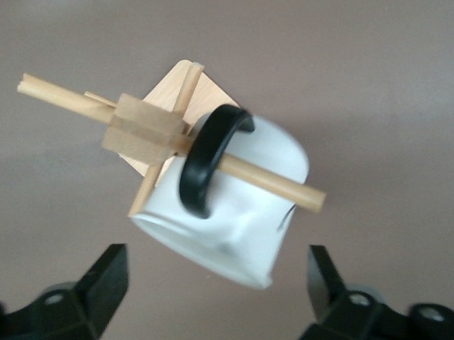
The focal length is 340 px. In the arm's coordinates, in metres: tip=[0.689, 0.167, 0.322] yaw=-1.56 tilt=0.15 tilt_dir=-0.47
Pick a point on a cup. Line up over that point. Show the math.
Cup: pixel (237, 221)
Spot straight below the gripper: (217, 251)
Gap right in the picture ≈ 0.011 m
Gap up in the picture ≈ 0.016 m
Picture right, in the arm's axes = (cos(yaw), sin(yaw)) = (cos(-1.56), sin(-1.56)) = (0.011, -1.000)
Picture up, in the arm's axes = (-sin(yaw), cos(yaw)) = (1.000, 0.011)
Move = gap right * picture right + gap up * picture up = 0.011 * (0.011, -1.000) + 0.016 * (1.000, 0.011) = (0.016, -0.011) m
New position = tip + move = (0.689, 0.167) + (0.016, -0.011) = (0.705, 0.156) m
Distance to move = sqrt(0.016^2 + (-0.011)^2) = 0.019 m
Lined up before the move (within 0.02 m)? 0.019 < 0.02, so yes
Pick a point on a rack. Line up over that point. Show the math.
Rack: pixel (144, 135)
Spot straight below the gripper: (217, 251)
Gap right in the picture ≈ -0.031 m
Gap up in the picture ≈ 0.062 m
Picture right, in the arm's axes = (cos(yaw), sin(yaw)) = (cos(-1.56), sin(-1.56)) = (0.011, -1.000)
Picture up, in the arm's axes = (-sin(yaw), cos(yaw)) = (1.000, 0.011)
Move = gap right * picture right + gap up * picture up = -0.031 * (0.011, -1.000) + 0.062 * (1.000, 0.011) = (0.062, 0.032) m
New position = tip + move = (0.689, 0.167) + (0.062, 0.032) = (0.751, 0.199) m
Distance to move = sqrt(0.062^2 + 0.032^2) = 0.070 m
Lined up before the move (within 0.02 m)? 0.070 >= 0.02, so no
